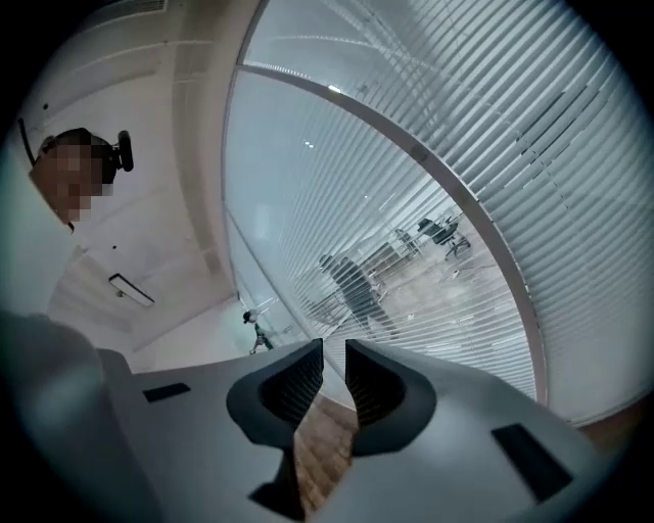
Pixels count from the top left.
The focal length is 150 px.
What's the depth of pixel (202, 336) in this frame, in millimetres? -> 2181 millimetres
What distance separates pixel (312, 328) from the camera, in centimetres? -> 94.7 centimetres
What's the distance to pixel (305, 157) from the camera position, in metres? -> 0.465 metres
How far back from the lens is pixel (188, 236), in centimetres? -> 190.4 centimetres
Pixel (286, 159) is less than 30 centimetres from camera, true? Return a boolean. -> false
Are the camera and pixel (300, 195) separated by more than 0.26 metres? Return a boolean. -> true
